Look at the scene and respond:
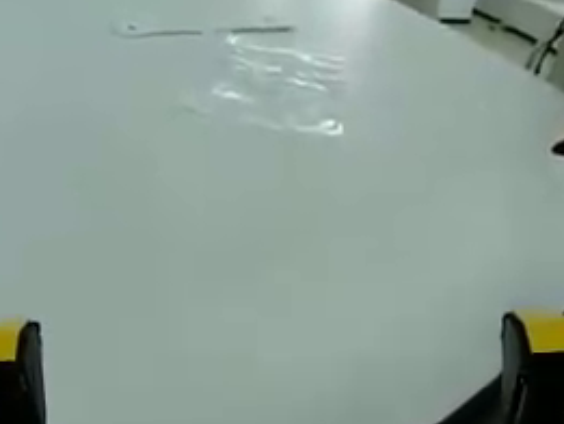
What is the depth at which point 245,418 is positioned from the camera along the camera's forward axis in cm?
22.1

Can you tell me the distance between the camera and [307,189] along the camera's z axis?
0.38m

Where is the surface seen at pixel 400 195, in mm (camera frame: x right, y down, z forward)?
(105, -12, 397)

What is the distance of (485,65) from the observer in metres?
0.75

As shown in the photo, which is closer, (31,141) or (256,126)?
(31,141)

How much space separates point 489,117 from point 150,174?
454mm

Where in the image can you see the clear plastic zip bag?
[271, 83]

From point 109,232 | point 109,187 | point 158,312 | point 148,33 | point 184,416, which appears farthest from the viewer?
point 148,33

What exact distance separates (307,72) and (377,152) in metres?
0.19

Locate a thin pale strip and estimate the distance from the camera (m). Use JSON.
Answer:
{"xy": [195, 31], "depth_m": 0.616}

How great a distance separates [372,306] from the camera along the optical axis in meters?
0.30

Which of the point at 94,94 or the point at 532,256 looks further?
the point at 94,94

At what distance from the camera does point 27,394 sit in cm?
7.9

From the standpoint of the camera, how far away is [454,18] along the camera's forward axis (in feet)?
14.10

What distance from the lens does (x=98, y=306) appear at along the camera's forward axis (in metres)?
0.25

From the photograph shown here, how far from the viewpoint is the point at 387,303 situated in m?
0.30

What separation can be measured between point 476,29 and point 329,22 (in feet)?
14.13

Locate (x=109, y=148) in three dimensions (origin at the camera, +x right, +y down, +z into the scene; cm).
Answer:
(-14.9, -5.1, 37.1)

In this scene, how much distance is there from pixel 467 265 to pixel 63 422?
0.30m
